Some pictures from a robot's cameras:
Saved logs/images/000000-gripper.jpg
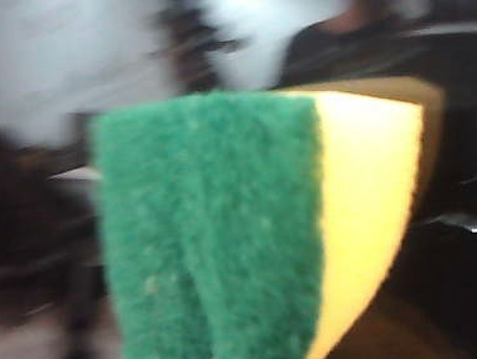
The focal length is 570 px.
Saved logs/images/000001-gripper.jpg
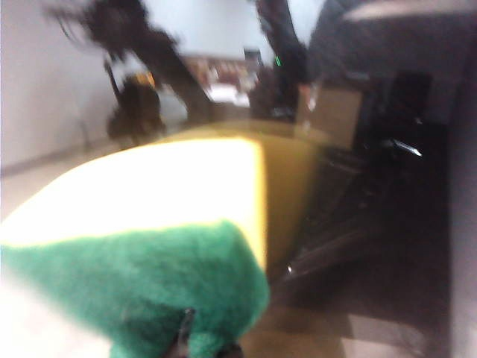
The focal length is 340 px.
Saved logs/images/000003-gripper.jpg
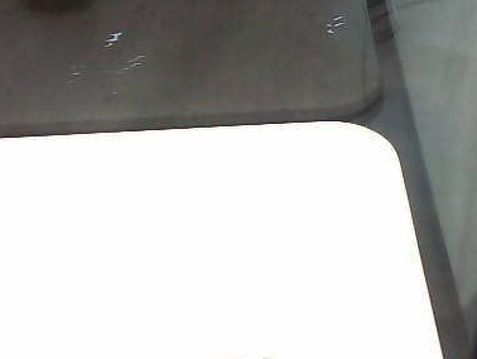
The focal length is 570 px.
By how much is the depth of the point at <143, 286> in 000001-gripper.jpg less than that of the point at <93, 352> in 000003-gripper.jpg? 22.0 centimeters
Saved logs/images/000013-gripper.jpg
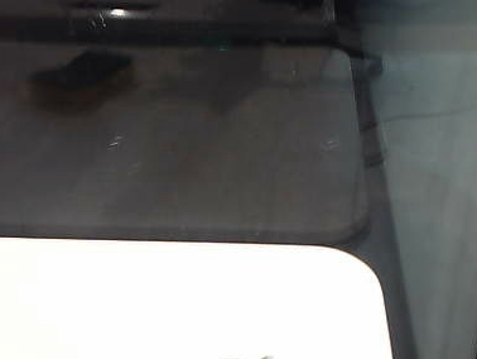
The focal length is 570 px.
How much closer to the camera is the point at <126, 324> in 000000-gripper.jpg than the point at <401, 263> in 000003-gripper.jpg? 20.7 centimeters
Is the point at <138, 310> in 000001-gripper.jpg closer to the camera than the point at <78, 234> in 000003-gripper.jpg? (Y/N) Y
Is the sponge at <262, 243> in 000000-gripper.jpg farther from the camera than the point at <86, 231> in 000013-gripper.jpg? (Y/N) N
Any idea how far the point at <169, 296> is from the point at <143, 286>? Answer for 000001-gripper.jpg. around 0.7 centimeters
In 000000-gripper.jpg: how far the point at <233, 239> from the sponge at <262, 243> around 0.4 centimeters
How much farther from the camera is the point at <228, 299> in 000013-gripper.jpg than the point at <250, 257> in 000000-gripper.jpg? 31.5 centimeters
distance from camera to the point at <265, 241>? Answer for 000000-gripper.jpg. around 8.3 centimeters
